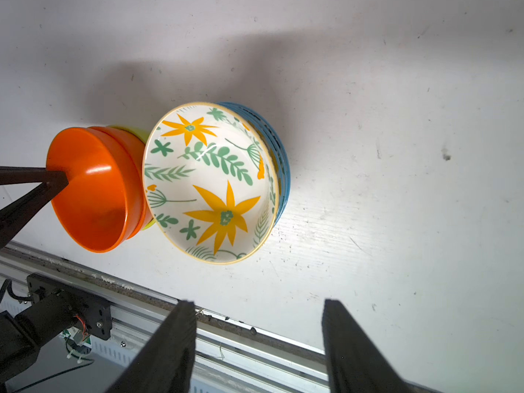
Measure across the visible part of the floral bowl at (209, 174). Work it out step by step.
Physical size ≈ 12.1 cm
Edge pixels: (193, 103), (228, 263)
Apparent size = sqrt((228 - 193)^2 + (263 - 103)^2) = 164 px
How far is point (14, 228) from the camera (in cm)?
21.6
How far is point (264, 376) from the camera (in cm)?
32.8
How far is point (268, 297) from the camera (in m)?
0.305
